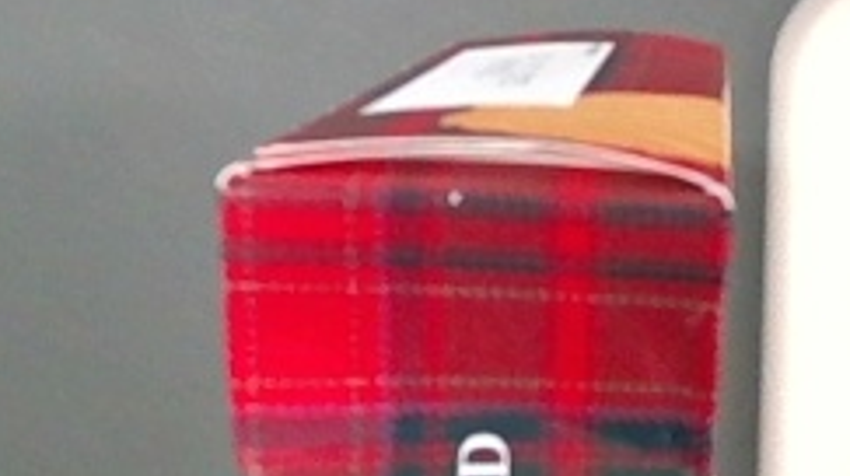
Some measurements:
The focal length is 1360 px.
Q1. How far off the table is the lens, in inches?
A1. 16.3 inches

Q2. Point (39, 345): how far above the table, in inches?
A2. 0.0 inches

